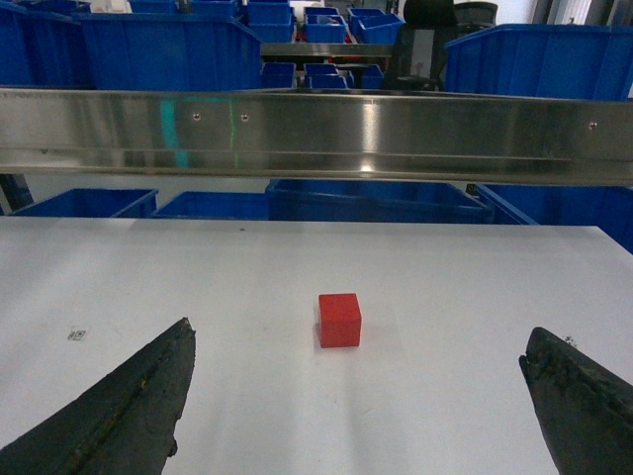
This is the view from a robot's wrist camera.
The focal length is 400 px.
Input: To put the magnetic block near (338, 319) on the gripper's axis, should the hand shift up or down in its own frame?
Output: Down.
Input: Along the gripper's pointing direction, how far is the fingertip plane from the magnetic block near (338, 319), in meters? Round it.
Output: About 0.19 m.
